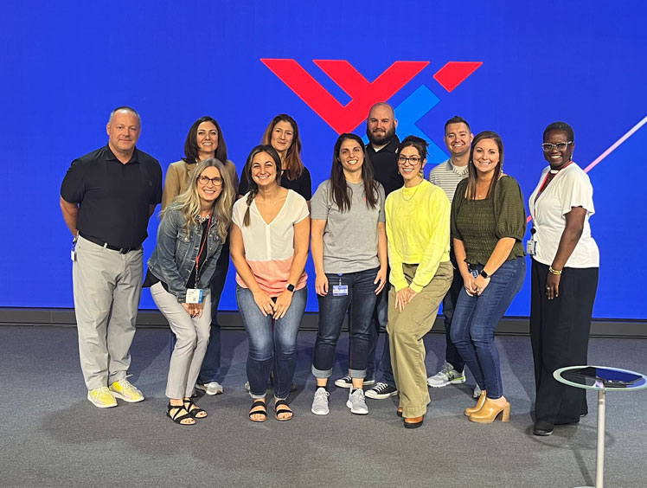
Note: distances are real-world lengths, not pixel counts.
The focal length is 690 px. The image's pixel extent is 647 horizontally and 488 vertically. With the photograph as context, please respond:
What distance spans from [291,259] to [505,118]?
2.68 m

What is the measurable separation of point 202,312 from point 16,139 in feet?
9.64

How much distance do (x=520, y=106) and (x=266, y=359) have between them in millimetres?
3106

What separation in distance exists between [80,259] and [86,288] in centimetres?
16

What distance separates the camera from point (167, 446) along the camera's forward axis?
10.2 ft

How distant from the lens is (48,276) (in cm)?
562

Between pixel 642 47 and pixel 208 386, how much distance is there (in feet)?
13.5

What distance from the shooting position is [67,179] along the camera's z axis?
365 centimetres

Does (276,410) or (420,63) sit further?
(420,63)

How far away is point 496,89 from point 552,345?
8.83 feet

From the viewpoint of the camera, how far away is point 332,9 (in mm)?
5344

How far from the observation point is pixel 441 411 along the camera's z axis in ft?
11.9

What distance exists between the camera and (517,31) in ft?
17.5

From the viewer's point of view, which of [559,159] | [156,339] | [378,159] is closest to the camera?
[559,159]

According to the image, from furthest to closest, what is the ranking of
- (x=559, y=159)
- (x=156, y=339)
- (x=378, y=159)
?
1. (x=156, y=339)
2. (x=378, y=159)
3. (x=559, y=159)

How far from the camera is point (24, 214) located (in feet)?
18.2

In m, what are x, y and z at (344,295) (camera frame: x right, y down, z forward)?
(0.11, 0.27, 3.60)

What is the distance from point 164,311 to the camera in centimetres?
346

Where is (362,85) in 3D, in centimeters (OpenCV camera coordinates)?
(31, -124, 540)

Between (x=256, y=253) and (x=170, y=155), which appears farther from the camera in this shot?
(x=170, y=155)

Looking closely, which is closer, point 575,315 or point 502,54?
point 575,315

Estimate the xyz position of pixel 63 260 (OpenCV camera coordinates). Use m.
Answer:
(-2.10, 0.13, 5.60)

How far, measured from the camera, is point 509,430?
3.35 meters
